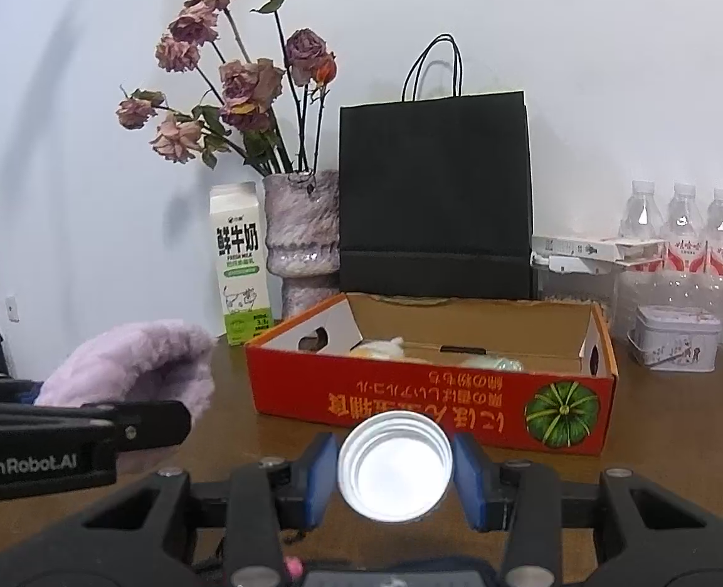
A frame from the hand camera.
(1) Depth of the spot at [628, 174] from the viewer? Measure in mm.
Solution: 555 millimetres.
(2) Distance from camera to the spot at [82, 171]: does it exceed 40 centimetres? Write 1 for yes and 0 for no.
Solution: 1
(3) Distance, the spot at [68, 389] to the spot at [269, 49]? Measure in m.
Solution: They're about 0.74 metres apart.
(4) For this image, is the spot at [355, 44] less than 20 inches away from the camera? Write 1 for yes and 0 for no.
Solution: 0
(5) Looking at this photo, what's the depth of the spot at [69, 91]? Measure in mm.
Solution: Its depth is about 966 millimetres.
